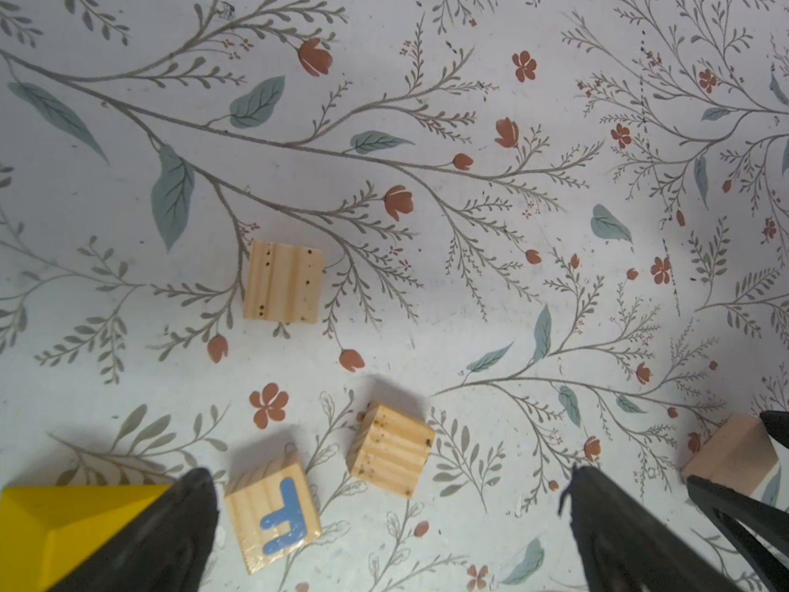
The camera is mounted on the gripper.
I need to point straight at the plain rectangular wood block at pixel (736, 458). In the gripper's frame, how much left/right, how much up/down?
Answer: 7.9 inches right, 3.9 inches down
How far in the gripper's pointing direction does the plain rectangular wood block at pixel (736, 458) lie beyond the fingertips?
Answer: About 3.4 inches
